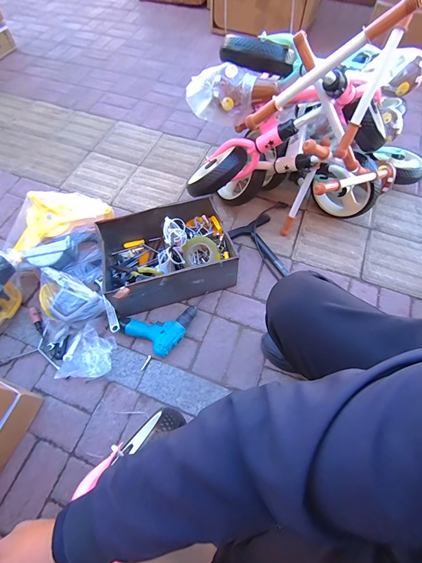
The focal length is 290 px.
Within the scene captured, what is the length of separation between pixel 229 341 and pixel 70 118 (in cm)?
129.2

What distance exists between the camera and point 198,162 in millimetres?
1269

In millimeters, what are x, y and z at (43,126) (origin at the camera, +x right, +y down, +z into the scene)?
(-771, -713, 1334)

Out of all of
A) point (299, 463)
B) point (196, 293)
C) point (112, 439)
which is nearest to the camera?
point (299, 463)

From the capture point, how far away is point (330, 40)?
1749 millimetres

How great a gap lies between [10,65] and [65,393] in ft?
5.879

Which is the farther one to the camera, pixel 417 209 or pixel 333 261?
pixel 417 209

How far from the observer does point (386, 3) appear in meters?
1.408

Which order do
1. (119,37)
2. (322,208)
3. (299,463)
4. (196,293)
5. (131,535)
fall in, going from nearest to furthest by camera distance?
(299,463) < (131,535) < (196,293) < (322,208) < (119,37)

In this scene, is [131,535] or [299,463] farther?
[131,535]

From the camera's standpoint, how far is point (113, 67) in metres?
1.600

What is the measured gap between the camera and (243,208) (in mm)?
1138

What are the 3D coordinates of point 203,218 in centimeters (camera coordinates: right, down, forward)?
(-2.8, -22.3, 103.4)

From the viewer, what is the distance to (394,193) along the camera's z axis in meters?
1.188

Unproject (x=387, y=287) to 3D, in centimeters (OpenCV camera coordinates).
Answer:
(59.7, 2.0, 98.2)

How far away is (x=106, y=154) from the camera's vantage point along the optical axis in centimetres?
127.7

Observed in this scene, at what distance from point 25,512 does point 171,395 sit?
441 millimetres

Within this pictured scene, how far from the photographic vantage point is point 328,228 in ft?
3.646

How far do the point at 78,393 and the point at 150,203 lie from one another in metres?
0.723

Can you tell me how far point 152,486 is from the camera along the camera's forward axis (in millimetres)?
275

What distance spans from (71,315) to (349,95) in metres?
0.933

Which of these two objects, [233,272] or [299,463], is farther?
[233,272]

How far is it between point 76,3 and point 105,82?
101.1cm
